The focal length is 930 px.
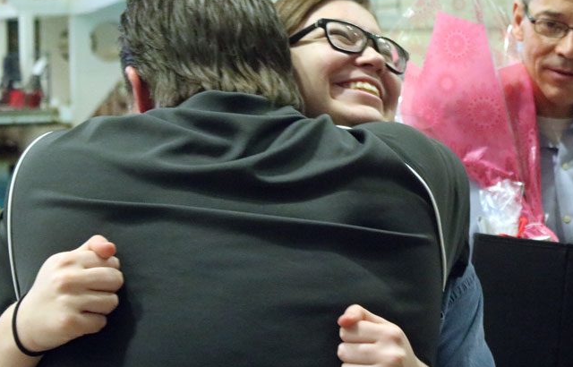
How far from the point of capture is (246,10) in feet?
3.78

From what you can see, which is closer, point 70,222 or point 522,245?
point 70,222

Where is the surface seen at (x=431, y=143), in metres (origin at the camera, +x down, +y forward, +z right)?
(-0.05, 1.13, 0.18)

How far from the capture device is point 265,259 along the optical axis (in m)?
1.00

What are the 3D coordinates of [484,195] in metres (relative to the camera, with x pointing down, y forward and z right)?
(0.03, 2.03, 0.43)

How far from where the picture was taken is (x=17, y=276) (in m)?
1.11

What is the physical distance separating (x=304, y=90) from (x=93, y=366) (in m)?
0.62

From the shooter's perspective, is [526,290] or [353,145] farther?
[526,290]

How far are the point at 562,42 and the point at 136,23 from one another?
1.15 metres

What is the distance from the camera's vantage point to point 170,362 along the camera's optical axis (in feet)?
3.23

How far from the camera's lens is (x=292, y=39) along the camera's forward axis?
1.48 metres

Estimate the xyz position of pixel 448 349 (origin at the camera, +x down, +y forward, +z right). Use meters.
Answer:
(0.22, 1.22, 0.21)

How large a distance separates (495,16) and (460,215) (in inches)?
47.6

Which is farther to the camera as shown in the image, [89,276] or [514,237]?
[514,237]

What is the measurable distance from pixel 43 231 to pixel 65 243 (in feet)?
0.10

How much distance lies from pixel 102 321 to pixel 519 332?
105cm

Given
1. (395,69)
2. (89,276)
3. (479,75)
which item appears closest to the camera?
(89,276)

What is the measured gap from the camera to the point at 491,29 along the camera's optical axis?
2.22m

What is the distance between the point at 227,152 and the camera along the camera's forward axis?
104cm

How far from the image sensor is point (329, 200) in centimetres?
103

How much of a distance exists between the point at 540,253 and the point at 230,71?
0.91 meters

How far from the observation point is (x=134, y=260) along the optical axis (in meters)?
1.02

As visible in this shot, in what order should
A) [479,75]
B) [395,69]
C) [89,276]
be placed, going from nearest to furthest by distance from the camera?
1. [89,276]
2. [395,69]
3. [479,75]
